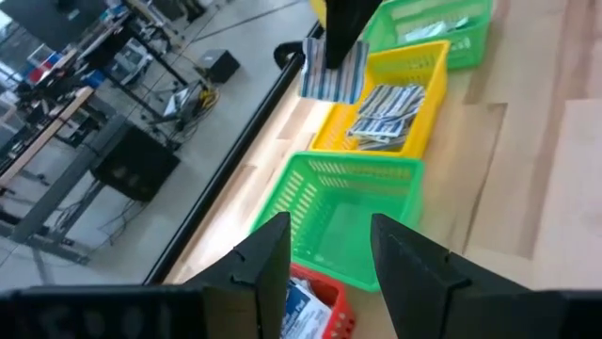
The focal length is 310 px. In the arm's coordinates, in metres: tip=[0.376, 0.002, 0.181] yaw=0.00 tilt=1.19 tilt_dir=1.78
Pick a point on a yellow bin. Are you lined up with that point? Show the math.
Yellow bin: at (386, 102)
Going straight down, the gripper lands: below the picture
Offset right in the picture ~ 0.030 m
Offset up in the picture ~ 0.250 m
Picture right, in the arm's axes = (cos(yaw), sin(yaw)) = (cos(0.00), sin(0.00)) = (1.000, 0.000)
Picture up, in the arm's axes = (-sin(yaw), cos(yaw)) = (0.000, 1.000)
Move = offset right * picture right + offset up * picture up = 0.030 * (1.000, 0.000) + 0.250 * (0.000, 1.000) = (0.030, 0.250) m
Goal = tip + move = (0.376, 0.002) + (0.030, 0.250) = (0.406, 0.252) m
Length of the move = sqrt(0.030**2 + 0.250**2) = 0.252 m
Lined up (within 0.02 m)? 0.252 >= 0.02, so no
